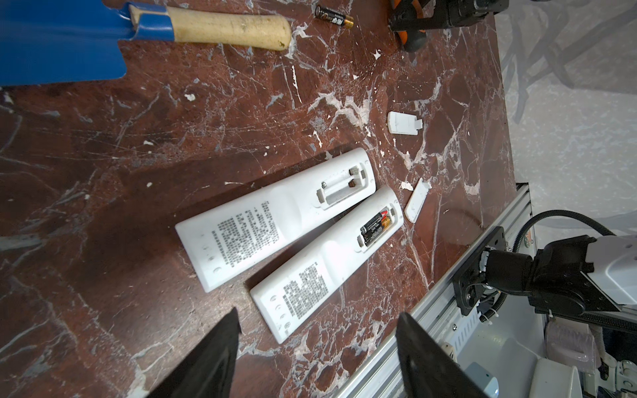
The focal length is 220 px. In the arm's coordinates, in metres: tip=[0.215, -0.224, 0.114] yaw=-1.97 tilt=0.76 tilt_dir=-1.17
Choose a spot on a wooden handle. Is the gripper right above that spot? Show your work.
Wooden handle: pixel (197, 27)
Spot straight below the gripper: (242, 271)
Gap right in the picture ≈ -0.038 m
Gap up in the picture ≈ 0.161 m
Picture right, in the arm's axes = (cos(yaw), sin(yaw)) = (cos(-1.97), sin(-1.97)) = (-0.389, -0.921)
Picture up, in the arm's axes = (-sin(yaw), cos(yaw)) = (0.921, -0.389)
Move = gap right × picture right + gap up × picture up = -0.038 × (-0.389, -0.921) + 0.161 × (0.921, -0.389) = (0.163, -0.028) m
Target = tip + move = (0.215, -0.224) + (0.163, -0.028) = (0.378, -0.252) m
Distance to move = √(0.163² + (-0.028)²) = 0.165 m
Lined up (within 0.02 m)? 0.165 ≥ 0.02, so no
